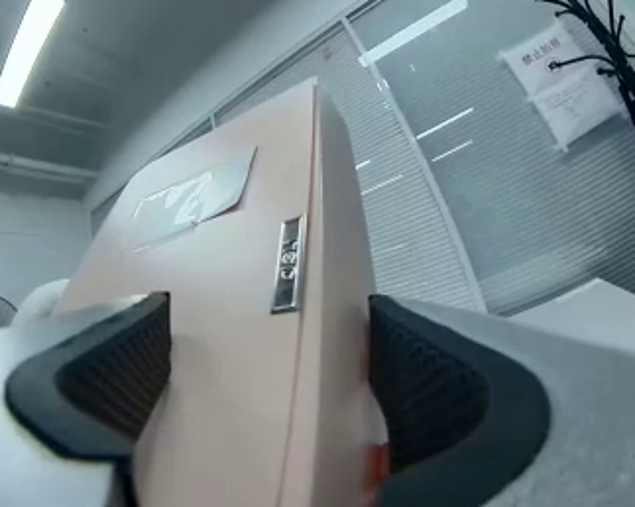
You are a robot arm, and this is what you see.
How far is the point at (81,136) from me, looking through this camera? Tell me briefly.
The point at (81,136) sits 2.51 meters from the camera.

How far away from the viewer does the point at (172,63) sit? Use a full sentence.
The camera sees the point at (172,63) at a depth of 1.87 meters.

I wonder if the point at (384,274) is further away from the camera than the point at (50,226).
no

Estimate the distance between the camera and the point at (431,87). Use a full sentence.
Relative to the camera, the point at (431,87) sits at a depth of 1.13 meters.

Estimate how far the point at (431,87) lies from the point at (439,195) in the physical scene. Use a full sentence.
Going straight from the point at (439,195) to the point at (431,87) covers 0.47 meters.

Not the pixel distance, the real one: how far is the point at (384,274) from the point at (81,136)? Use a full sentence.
A string stretched from the point at (384,274) to the point at (81,136) would measure 3.44 meters.

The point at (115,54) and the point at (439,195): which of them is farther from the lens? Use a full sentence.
Checking the point at (115,54) against the point at (439,195), the farther from the camera turns out to be the point at (115,54).

